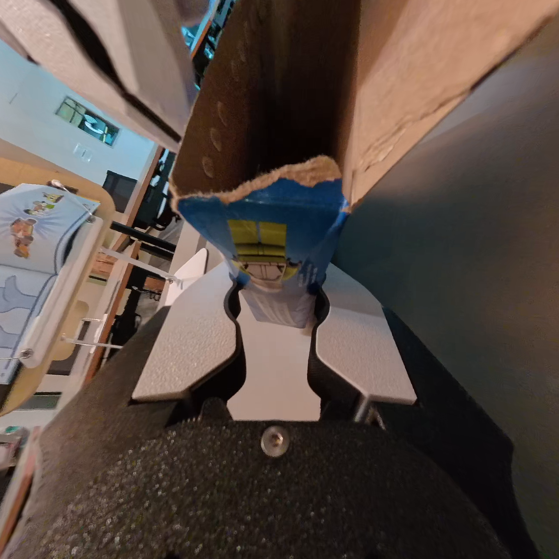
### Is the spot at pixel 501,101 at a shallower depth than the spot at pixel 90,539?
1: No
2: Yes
1

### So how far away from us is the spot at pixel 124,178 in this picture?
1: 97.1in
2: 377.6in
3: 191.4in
1

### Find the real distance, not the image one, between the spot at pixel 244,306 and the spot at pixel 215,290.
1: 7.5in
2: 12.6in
1

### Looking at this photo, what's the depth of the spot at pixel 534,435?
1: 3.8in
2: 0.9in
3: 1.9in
1

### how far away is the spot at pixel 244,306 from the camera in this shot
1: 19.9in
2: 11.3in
2

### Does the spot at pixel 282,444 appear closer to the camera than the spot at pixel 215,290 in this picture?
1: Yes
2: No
1

